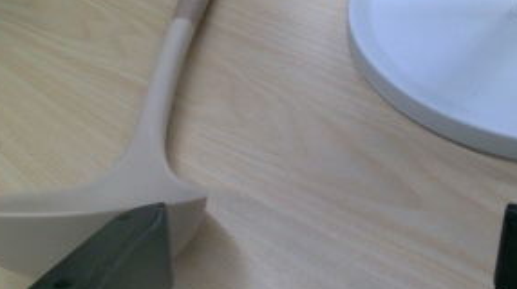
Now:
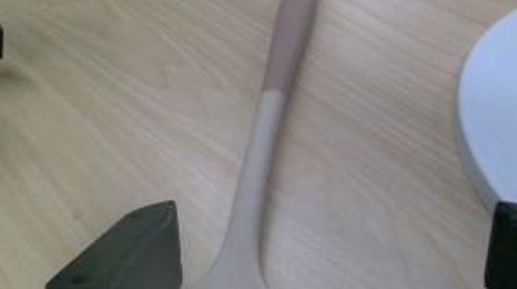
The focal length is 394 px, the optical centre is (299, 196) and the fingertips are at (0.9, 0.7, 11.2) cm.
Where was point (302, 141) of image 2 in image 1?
[211, 63]
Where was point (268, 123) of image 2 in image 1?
[174, 43]
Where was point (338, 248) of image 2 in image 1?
[242, 138]
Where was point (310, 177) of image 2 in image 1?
[216, 89]
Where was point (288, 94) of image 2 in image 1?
[198, 26]
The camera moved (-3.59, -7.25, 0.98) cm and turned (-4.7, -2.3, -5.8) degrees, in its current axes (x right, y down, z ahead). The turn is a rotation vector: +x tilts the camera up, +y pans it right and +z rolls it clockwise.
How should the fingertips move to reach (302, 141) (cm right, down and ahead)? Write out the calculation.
In image 1: (211, 63)
Lens distortion: small
Corrected for the turn = (211, 63) rotated by (4.7, 2.3, 5.8) degrees = (241, 19)
Parallax in y = 19 − 141 = -122 px
Pixels from centre = 19 − 196 = -177 px
Depth = (focal length × move down − pixels from centre × move ahead) ÷ parallax = (394 × (-7.25) − (-177) × 0.98) ÷ (-122) = (-2856.5 − (-173.46)) ÷ (-122) = -2683.04 ÷ (-122) = 22.0 cm
Right of the camera = (x − centre x) × depth ÷ focal length = (302 − 299) × 22.0 ÷ 394 = 0.2 cm
Down from the camera = (y − centre y) × depth ÷ focal length = (141 − 196) × 22.0 ÷ 394 = -3.1 cm
Offset = (right, down, depth) − fingertips = (0.2, -3.1, 22.0) − (0.9, 0.7, 11.2) = (-0.7, -3.8, 10.8) cm
Between the fingers? no
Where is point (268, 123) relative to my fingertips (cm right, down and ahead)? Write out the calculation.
In image 1: (174, 43)
Lens distortion: small
Corrected for the turn = (174, 43) rotated by (4.7, 2.3, 5.8) degrees = (205, -5)
Parallax in y = -5 − 123 = -128 px
Pixels from centre = -5 − 196 = -201 px
Depth = (focal length × move down − pixels from centre × move ahead) ÷ parallax = (394 × (-7.25) − (-201) × 0.98) ÷ (-128) = (-2856.5 − (-196.98)) ÷ (-128) = -2659.52 ÷ (-128) = 20.8 cm
Right of the camera = (x − centre x) × depth ÷ focal length = (268 − 299) × 20.8 ÷ 394 = -1.6 cm
Down from the camera = (y − centre y) × depth ÷ focal length = (123 − 196) × 20.8 ÷ 394 = -3.9 cm
Offset = (right, down, depth) − fingertips = (-1.6, -3.9, 20.8) − (0.9, 0.7, 11.2) = (-2.5, -4.6, 9.6) cm
Between the fingers? no
